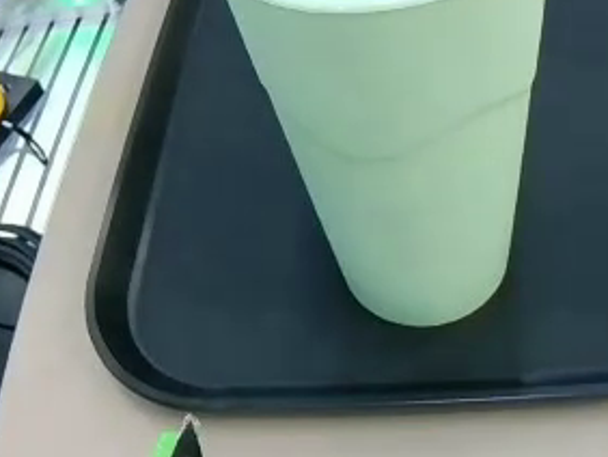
The depth of the spot at (576, 348) minus the depth of the cup at (402, 57) comes out to 103 mm.
The depth of the spot at (173, 236) minus the depth of the spot at (335, 42) comes out to 173 mm.
The depth of the spot at (169, 136) minus the depth of the spot at (456, 305) comes out to 99 mm.
The range from the camera to the spot at (195, 238) is 335 mm.
Taking depth into account, the spot at (199, 113) and the spot at (576, 348) are 214 mm apart.
Measured in 3D, the distance from the spot at (456, 305) to the cup at (402, 57) is 132 mm.
